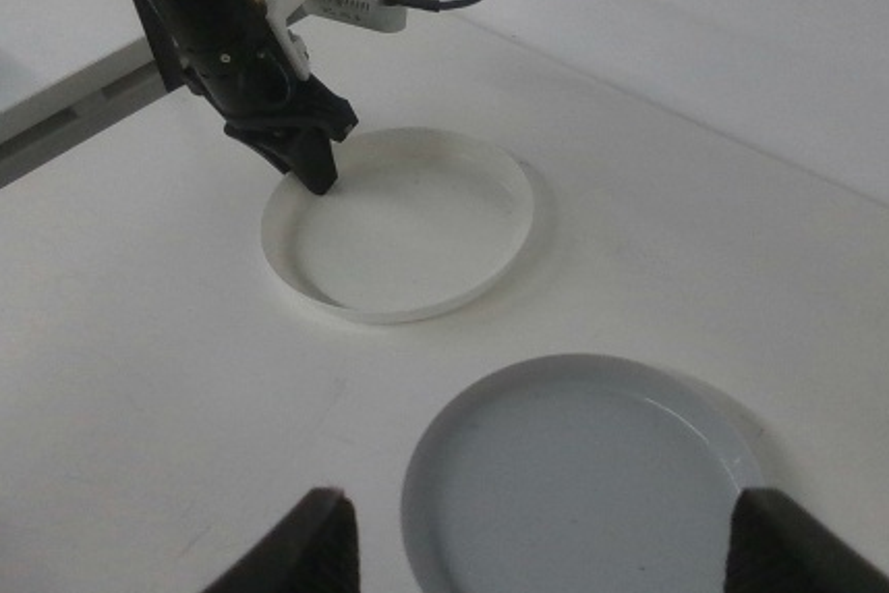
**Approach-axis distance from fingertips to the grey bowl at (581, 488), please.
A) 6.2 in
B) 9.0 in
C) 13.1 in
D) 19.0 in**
C

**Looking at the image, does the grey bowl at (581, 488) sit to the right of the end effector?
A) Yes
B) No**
A

